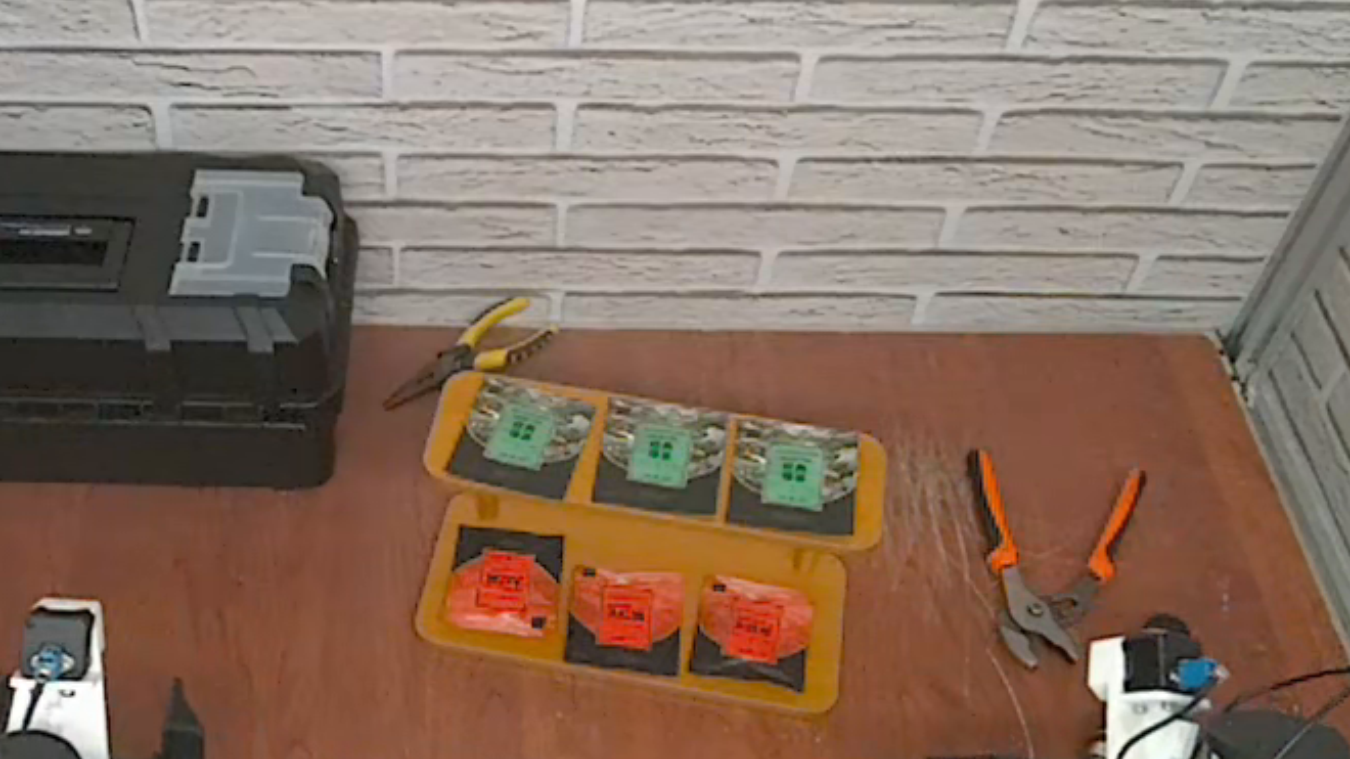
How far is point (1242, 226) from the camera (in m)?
1.186
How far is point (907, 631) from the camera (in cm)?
105.2
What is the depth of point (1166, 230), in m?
1.196
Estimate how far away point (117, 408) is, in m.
1.027
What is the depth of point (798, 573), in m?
1.076
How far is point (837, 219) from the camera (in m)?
1.185
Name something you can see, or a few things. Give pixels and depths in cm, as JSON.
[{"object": "yellow black small pliers", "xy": [483, 344], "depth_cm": 122.0}, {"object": "orange handled groove pliers", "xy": [1031, 622], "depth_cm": 104.4}, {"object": "black plastic toolbox", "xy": [97, 318], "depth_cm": 100.9}]
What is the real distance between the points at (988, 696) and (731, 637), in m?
0.181
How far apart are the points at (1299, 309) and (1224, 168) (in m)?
0.148
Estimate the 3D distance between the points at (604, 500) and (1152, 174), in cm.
54.6
